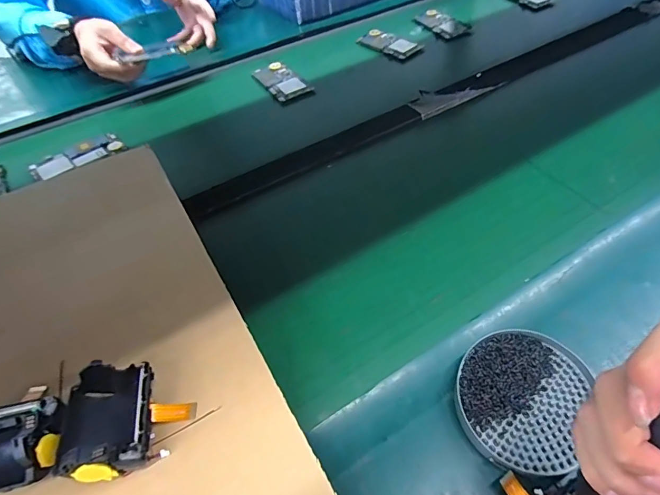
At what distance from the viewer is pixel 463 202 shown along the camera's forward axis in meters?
0.54

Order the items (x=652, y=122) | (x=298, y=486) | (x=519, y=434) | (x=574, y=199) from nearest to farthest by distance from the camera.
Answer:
1. (x=298, y=486)
2. (x=519, y=434)
3. (x=574, y=199)
4. (x=652, y=122)

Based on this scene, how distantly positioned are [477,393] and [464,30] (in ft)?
2.40

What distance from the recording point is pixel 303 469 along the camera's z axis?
275mm

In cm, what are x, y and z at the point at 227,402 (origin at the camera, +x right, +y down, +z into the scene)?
(-7.5, 11.6, 31.6)

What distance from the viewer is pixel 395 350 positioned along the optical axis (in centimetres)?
39.6

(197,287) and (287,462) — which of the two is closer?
(287,462)

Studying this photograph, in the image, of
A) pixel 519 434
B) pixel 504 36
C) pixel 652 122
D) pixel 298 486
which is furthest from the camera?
pixel 504 36

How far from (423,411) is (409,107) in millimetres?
458

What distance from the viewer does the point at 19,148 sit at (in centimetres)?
66.2

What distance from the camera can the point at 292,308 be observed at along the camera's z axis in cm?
44.6

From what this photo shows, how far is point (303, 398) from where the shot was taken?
36.5 cm

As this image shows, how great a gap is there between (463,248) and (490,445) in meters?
0.22

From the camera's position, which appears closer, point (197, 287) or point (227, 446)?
point (227, 446)

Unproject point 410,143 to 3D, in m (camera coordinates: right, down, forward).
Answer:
(0.128, -0.164, 0.643)

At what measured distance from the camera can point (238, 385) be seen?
32.4cm

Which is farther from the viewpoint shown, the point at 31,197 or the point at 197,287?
the point at 31,197

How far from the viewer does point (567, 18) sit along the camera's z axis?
86.0 cm

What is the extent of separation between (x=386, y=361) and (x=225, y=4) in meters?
0.88

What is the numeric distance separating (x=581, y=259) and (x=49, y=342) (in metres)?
0.51

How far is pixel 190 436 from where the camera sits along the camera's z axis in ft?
0.99

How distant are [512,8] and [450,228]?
66.2 cm

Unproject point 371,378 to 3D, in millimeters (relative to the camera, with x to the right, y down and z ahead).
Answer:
(39, 121, 378)
